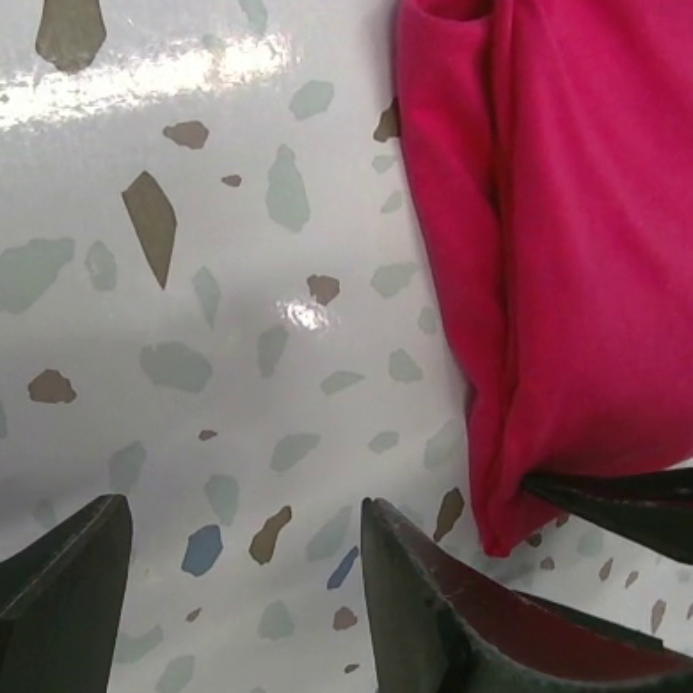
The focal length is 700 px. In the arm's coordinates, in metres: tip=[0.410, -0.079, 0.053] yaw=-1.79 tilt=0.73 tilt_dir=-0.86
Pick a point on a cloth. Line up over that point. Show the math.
Cloth: at (619, 141)
Going straight down, the gripper lands at: (172, 446)
Error right in the image ≈ 0.132 m
Error up in the image ≈ 0.082 m
Image right, in the arm's axes = (cos(yaw), sin(yaw)) = (cos(-1.79), sin(-1.79)) = (-0.217, -0.976)
Image up, in the arm's axes = (-sin(yaw), cos(yaw)) = (0.976, -0.217)
Move = error right × image right + error up × image up = 0.132 × (-0.217, -0.976) + 0.082 × (0.976, -0.217) = (0.051, -0.147) m
Target = tip + move = (0.410, -0.079) + (0.051, -0.147) = (0.461, -0.226) m
Distance to move = √(0.051² + (-0.147)²) = 0.156 m
Lined up to begin with (within 0.02 m)? 0.156 ≥ 0.02, so no
